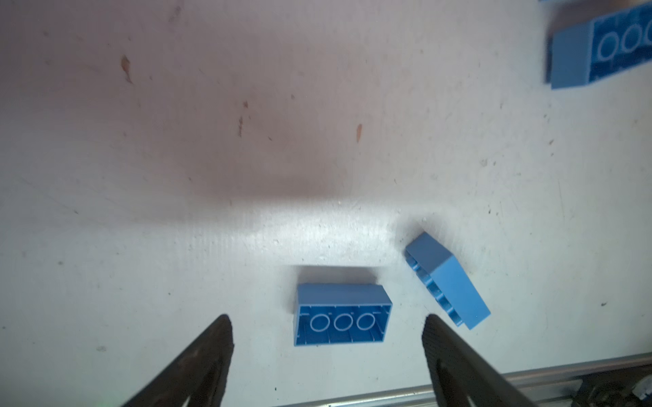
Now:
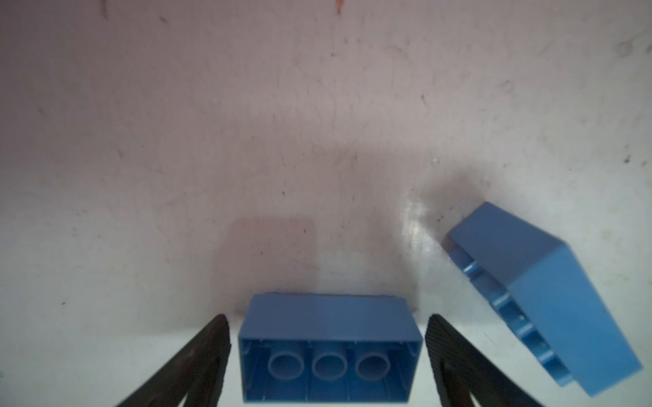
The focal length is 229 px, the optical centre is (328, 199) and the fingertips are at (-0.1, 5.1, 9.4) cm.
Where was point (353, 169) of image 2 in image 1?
[358, 214]
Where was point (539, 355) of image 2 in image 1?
[446, 310]
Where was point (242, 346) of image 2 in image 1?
[300, 310]
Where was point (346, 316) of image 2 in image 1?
[353, 294]
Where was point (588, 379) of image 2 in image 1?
[469, 321]
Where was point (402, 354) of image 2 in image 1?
[380, 315]
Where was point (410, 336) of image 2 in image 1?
[386, 303]
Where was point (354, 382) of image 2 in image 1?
[355, 331]
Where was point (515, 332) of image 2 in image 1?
[435, 298]
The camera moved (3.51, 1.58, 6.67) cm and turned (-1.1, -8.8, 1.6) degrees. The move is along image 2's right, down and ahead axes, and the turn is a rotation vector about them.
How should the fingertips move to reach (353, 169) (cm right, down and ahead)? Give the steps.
Match in image 1: (358, 214)
Lens distortion: small
Without the rotation = (358, 214) rotated by (1.1, 8.8, -1.6) degrees = (395, 209)
Shift in x = 395 − 353 = 42 px
Pixels from centre = 395 − 328 = 67 px
Depth = (focal length × move right − pixels from centre × move ahead) ÷ shift = (229 × 3.51 − 67 × 6.67) ÷ 42 = (803.79 − 446.89) ÷ 42 = 356.9 ÷ 42 = 8.5 cm
Right of the camera = (x − centre x) × depth ÷ focal length = (353 − 328) × 8.5 ÷ 229 = 0.9 cm
Down from the camera = (y − centre y) × depth ÷ focal length = (169 − 199) × 8.5 ÷ 229 = -1.1 cm
Offset = (right, down, depth) − fingertips = (0.9, -1.1, 8.5) − (-0.1, 5.1, 9.4) = (1.0, -6.2, -0.9) cm
Between the fingers? no
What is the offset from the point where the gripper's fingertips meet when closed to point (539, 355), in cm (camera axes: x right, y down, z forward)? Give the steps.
Match in image 1: (446, 310)
Lens distortion: small, but non-square pixels can throw off triangulation
Estimated depth ≈ 7.9 cm
Right of the camera ≈ 7.3 cm
Down from the camera ≈ 5.1 cm
Offset = (right, down, depth) − fingertips = (7.3, 5.1, 7.9) − (-0.1, 5.1, 9.4) = (7.4, 0.0, -1.5) cm
Between the fingers? no
